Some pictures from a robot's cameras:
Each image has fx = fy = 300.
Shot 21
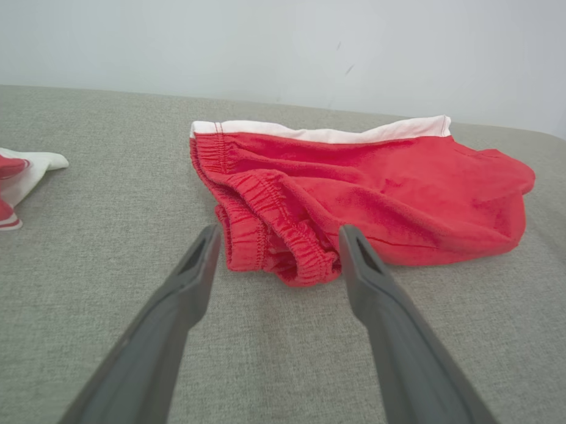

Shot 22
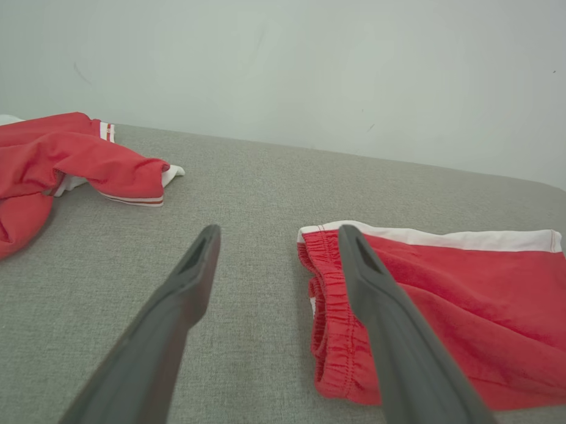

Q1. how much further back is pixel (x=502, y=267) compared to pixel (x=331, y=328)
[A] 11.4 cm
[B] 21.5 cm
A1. [A]

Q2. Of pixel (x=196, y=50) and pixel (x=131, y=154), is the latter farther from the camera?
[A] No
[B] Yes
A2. [A]

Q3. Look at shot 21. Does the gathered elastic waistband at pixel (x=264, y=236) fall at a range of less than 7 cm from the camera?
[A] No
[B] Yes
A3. [A]

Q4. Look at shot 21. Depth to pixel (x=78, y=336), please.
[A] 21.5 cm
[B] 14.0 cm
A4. [B]

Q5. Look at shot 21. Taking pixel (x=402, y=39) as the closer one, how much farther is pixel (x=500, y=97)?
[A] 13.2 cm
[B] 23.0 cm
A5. [A]

